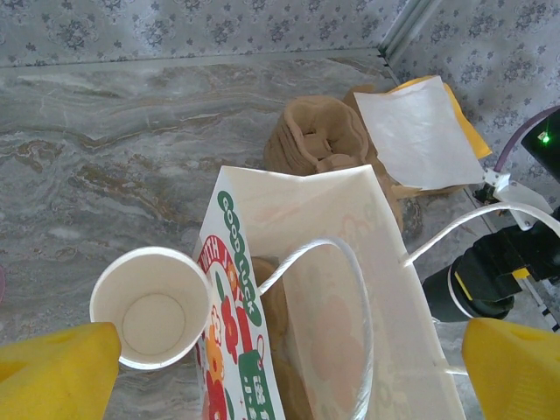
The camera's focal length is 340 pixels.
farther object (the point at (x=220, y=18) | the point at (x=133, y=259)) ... point at (x=220, y=18)
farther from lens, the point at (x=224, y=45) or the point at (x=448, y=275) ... point at (x=224, y=45)
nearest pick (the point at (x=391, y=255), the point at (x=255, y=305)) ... point at (x=255, y=305)
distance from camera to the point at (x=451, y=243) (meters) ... 0.603
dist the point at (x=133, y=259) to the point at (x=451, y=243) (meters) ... 0.532
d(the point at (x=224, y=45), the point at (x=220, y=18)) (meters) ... 0.055
